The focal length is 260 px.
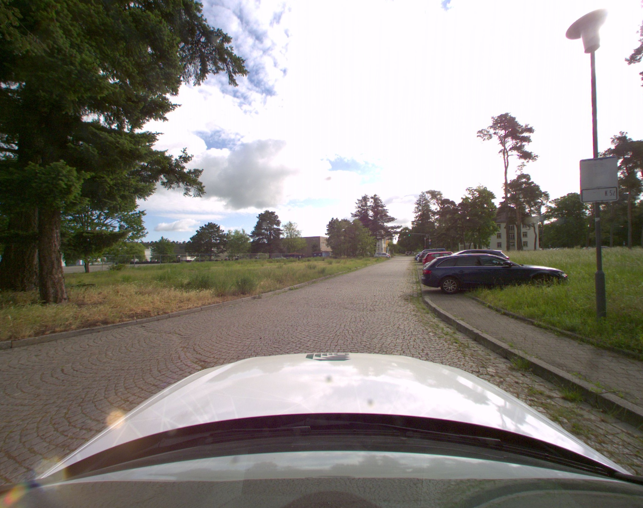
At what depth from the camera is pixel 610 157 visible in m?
4.42

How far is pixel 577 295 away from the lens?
5.27 m

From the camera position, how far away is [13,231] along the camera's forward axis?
8.41m

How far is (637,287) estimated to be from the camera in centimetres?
515

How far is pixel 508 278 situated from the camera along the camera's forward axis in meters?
9.01

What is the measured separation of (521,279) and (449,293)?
2.29 metres

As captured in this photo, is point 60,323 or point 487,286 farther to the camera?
point 487,286

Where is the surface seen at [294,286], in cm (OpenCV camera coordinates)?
(-137, 165, 1355)

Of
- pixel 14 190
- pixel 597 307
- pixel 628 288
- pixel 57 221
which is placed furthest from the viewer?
pixel 57 221

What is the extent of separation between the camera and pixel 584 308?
195 inches

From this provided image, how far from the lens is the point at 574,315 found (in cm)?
486

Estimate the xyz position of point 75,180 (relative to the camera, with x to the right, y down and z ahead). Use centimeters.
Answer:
(-542, -161, 589)

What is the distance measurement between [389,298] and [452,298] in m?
1.98

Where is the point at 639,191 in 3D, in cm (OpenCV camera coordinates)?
(5297, -1018, 4341)

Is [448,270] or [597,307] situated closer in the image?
[597,307]

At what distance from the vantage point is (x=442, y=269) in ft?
32.4

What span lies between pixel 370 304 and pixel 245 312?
3.66 meters

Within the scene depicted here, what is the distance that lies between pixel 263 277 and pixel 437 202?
3029 inches

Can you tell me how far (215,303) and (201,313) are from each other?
1.38m

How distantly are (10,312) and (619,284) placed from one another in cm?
1321

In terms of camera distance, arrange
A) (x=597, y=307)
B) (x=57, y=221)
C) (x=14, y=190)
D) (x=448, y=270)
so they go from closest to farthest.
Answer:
(x=597, y=307), (x=14, y=190), (x=57, y=221), (x=448, y=270)

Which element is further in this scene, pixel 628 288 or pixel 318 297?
pixel 318 297

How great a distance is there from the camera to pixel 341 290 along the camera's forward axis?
11359 millimetres
